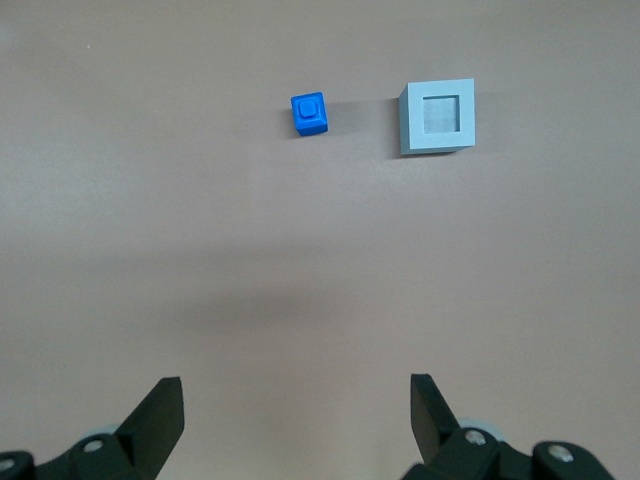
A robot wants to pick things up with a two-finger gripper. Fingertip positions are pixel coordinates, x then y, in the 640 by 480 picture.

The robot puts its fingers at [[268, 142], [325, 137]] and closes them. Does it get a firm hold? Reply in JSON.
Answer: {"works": false, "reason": "slips"}

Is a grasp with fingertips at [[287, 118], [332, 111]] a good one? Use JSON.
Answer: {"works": true}

